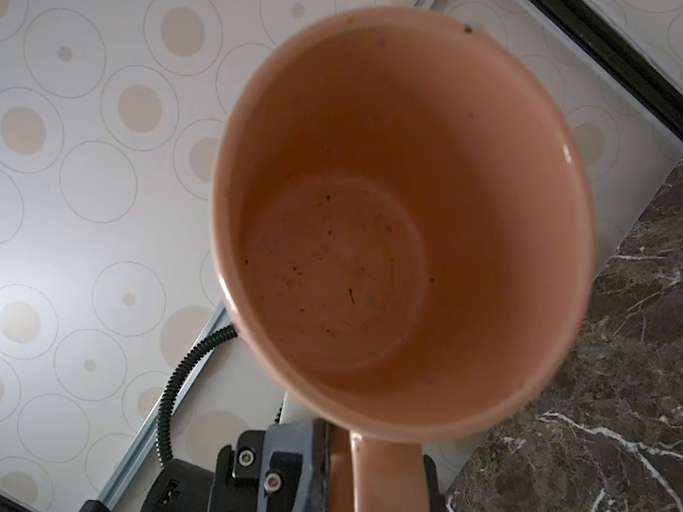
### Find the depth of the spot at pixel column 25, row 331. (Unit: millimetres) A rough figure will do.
Roughly 674 mm.

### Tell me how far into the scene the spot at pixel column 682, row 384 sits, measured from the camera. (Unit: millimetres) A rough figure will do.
Roughly 477 mm.

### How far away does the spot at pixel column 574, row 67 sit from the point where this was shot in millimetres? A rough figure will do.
Roughly 728 mm.

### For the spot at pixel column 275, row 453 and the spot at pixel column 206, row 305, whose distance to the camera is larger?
The spot at pixel column 206, row 305.

